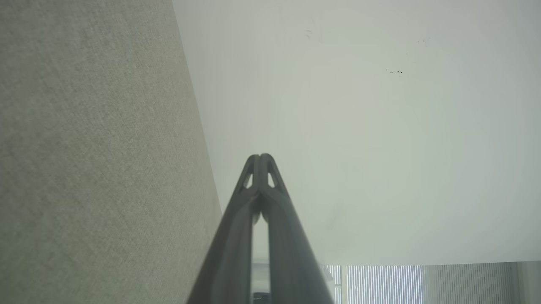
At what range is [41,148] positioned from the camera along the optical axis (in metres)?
0.118

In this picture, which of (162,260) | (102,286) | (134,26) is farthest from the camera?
(162,260)

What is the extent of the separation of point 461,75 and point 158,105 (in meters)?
0.610

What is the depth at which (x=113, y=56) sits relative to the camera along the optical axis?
0.169 meters

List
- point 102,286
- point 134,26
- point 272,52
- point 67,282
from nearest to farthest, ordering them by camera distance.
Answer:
point 67,282, point 102,286, point 134,26, point 272,52

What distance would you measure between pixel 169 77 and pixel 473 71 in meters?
0.633

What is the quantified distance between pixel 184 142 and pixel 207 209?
167 millimetres

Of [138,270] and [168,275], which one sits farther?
[168,275]

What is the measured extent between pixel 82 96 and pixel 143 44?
0.310 feet

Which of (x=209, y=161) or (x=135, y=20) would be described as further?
(x=209, y=161)

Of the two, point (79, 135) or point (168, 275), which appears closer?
point (79, 135)

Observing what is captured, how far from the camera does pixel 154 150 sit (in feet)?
0.749

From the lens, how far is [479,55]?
448mm

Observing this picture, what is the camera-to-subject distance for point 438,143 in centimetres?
53.0

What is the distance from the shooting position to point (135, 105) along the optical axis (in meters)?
0.197

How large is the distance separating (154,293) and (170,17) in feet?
1.127

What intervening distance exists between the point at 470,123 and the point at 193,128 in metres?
0.653

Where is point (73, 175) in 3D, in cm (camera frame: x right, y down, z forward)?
(-13.7, 2.2, 13.8)

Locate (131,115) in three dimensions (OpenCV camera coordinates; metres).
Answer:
(-0.130, -0.028, 0.192)

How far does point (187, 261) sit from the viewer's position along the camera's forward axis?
316 millimetres

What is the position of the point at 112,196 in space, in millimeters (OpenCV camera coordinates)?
(-134, 44, 172)

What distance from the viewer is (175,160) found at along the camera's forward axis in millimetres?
277

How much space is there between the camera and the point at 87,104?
0.482ft
